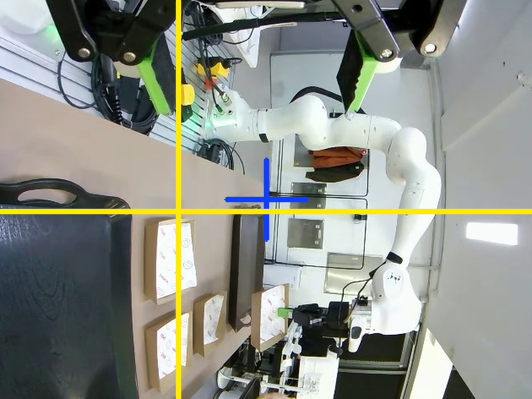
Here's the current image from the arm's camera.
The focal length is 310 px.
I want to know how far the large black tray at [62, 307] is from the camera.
0.31 m.

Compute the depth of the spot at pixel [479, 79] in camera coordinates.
2.24 m.

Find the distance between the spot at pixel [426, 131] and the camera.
3.86 m.

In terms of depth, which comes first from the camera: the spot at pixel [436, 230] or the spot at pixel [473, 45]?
The spot at pixel [473, 45].

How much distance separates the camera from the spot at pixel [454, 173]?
3.14 m.

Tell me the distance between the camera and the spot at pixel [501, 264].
1.96 m.

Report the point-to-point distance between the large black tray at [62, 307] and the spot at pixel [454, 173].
3.79 m.

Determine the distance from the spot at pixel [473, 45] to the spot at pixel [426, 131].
1.71 m.

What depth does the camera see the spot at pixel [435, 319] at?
3.39 m.

